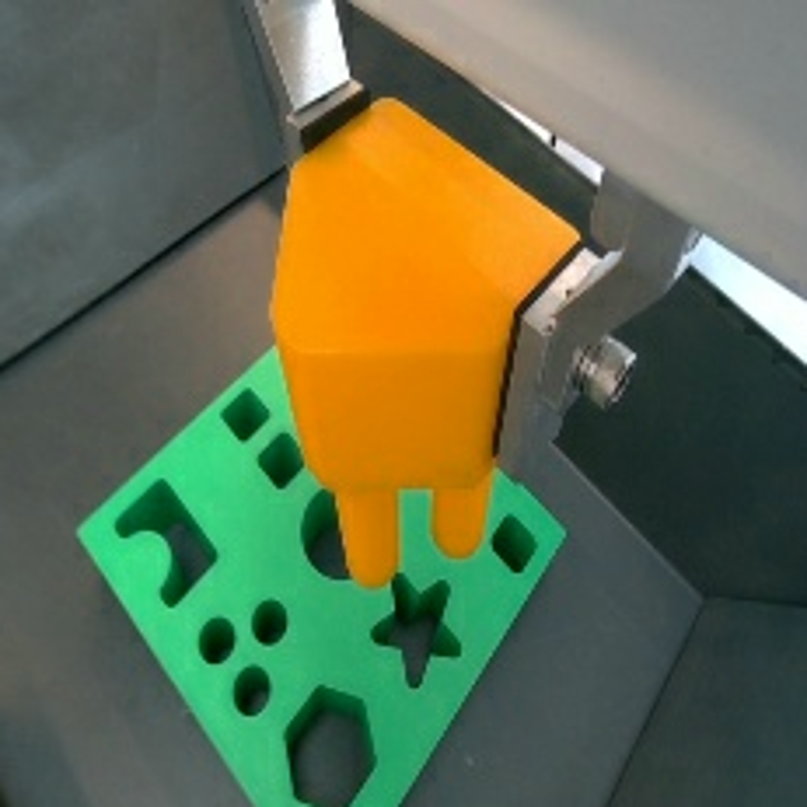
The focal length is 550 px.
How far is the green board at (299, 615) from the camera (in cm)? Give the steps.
Actual size ≈ 23.7 cm
Endpoints: (114, 499), (452, 710)
Size in pixels = √((452 − 114)² + (710 − 499)²) = 398 px
Depth = focal length × actual size / size in pixels = 550 × 23.7 / 398 = 32.8 cm
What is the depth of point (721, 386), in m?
0.36
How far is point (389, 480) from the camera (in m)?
0.14
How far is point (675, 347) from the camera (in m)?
0.38
